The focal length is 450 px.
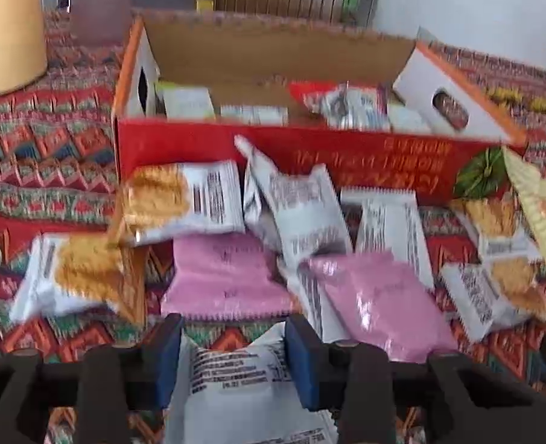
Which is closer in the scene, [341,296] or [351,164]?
[341,296]

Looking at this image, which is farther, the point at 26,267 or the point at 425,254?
the point at 425,254

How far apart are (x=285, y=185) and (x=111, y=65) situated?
1.122ft

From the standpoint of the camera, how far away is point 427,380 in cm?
9.3

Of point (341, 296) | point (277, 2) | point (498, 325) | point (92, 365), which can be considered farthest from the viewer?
point (277, 2)

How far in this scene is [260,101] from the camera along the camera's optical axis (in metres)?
0.46

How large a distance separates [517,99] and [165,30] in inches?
20.50

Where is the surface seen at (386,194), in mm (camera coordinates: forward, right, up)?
(329, 85, 20)

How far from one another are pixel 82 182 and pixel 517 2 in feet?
4.11

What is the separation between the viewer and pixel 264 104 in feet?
1.49

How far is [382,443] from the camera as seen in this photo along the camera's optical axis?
64mm

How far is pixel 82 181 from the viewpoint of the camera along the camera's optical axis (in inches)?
12.48

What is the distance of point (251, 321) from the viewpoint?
9.72 inches

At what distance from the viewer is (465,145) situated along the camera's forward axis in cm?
31.9

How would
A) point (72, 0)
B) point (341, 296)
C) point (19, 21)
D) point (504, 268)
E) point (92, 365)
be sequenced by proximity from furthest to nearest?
point (72, 0) > point (19, 21) > point (504, 268) > point (341, 296) > point (92, 365)

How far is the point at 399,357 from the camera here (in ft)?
0.67

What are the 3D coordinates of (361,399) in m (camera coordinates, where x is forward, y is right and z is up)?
(0.078, 0.017, -0.033)

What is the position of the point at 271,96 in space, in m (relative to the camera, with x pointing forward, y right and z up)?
(0.468, -0.001, 0.133)

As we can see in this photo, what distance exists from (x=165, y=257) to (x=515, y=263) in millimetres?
243

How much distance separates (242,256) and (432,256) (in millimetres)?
147

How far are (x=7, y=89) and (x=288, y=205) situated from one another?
0.36 meters

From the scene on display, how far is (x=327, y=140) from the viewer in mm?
294
